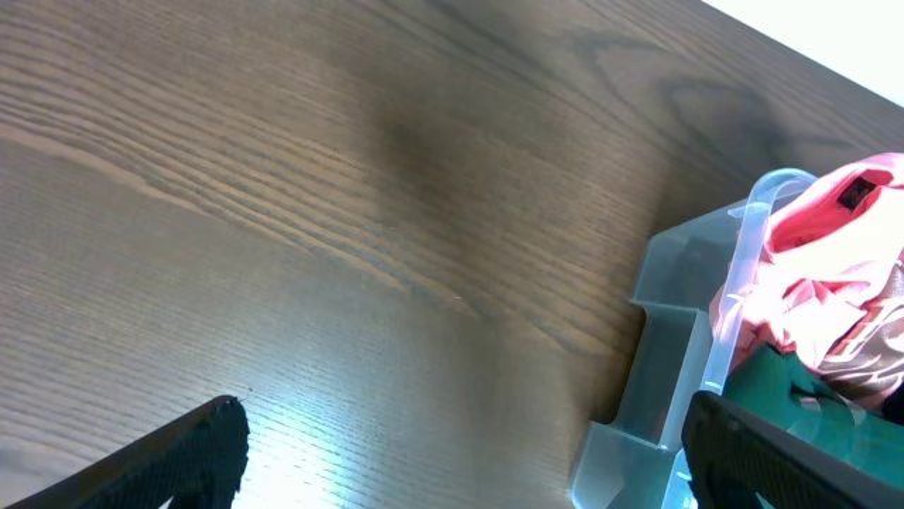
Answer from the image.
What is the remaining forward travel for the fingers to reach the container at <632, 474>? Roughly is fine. Around 6 inches forward.
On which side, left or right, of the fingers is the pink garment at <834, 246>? Right, judging by the image.
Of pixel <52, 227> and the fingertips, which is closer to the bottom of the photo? The fingertips are nearer the bottom of the photo than pixel <52, 227>.
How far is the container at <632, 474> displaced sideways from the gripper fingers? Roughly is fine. 5 inches right, more or less.
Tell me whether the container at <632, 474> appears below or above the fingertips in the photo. In the photo, the container at <632, 474> is below the fingertips.
